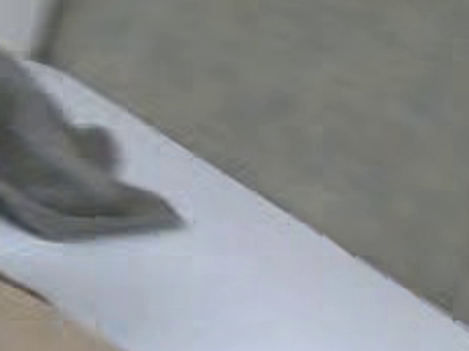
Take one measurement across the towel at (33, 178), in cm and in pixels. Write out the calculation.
Actual size ~ 8.2 cm
Edges: (6, 214), (75, 126)
Size in the image = sqrt((75 - 6)**2 + (214 - 126)**2) = 112 px
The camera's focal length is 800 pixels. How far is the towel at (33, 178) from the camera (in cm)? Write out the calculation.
Distance from the camera = focal length * actual size / size in the image = 800 * 8.2 / 112 = 58.6 cm
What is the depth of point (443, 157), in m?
0.732
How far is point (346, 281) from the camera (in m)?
0.688
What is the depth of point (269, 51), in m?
0.835
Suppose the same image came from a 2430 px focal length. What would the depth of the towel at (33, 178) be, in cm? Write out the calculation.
Distance from the camera = focal length * actual size / size in the image = 2430 * 8.2 / 112 = 177.9 cm
